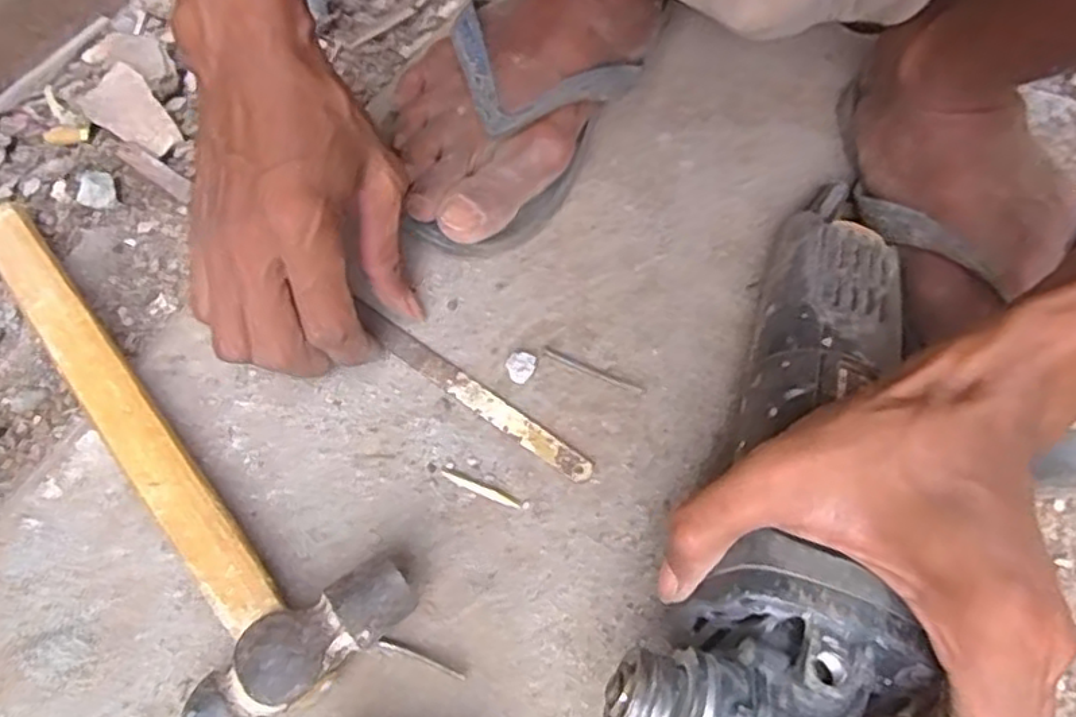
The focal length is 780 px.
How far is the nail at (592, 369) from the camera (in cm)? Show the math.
Edges: (541, 350), (643, 391)
Real size ≈ 5.2 cm
Size in pixels = √((643 − 541)² + (391 − 350)²) = 110 px
Distance = focal length × real size ÷ size in pixels = 780 × 5.2 ÷ 110 = 36.9 cm
